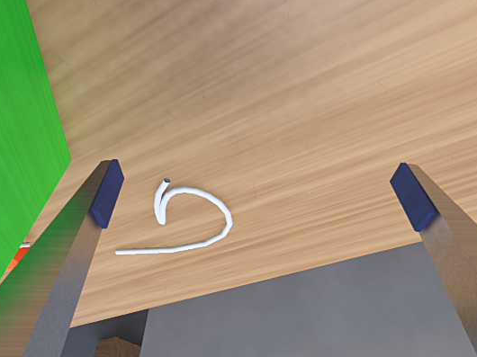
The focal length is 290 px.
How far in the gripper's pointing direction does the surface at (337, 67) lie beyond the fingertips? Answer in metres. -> about 0.081 m
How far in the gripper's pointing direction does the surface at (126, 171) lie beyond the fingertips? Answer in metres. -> about 0.078 m
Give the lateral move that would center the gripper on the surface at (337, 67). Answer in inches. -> right by 1.9 in
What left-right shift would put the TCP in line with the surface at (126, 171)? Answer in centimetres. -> left by 8.5 cm
